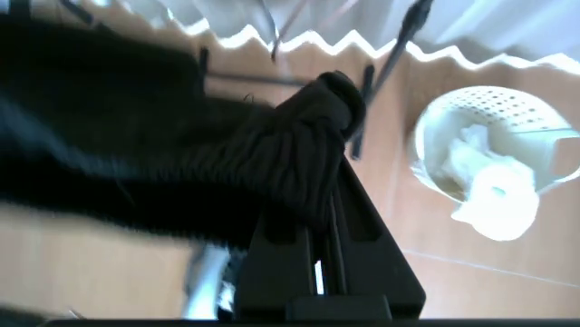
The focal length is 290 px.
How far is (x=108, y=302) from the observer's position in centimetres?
133.5

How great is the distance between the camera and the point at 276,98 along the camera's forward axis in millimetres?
1316

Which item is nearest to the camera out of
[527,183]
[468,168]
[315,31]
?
[527,183]

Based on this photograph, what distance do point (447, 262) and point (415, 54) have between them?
2.864 feet

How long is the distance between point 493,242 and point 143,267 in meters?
1.497

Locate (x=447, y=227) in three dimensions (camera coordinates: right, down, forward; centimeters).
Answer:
(65.4, 26.6, 120.9)

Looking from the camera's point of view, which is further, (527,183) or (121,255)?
(121,255)

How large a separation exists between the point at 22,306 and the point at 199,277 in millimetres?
1048

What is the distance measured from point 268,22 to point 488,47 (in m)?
0.812

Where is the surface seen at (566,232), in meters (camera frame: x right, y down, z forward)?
(1.098, 0.274, 1.153)

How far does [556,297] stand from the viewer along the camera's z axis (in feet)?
3.797

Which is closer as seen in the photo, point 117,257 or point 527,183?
point 527,183

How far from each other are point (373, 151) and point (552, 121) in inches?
22.66

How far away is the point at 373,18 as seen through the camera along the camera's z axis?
3.291 feet

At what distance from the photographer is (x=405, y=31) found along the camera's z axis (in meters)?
0.499

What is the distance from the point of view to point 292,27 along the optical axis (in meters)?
1.131

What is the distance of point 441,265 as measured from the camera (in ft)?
3.966

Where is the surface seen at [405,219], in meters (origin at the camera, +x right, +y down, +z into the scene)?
(0.489, 0.236, 1.230)

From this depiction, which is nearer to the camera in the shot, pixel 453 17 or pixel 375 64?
pixel 453 17

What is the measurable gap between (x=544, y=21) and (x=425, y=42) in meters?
0.355

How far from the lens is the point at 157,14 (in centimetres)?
127.6

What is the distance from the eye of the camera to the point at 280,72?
132.2 cm

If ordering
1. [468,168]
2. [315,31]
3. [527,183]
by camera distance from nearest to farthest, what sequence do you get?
[527,183] < [468,168] < [315,31]
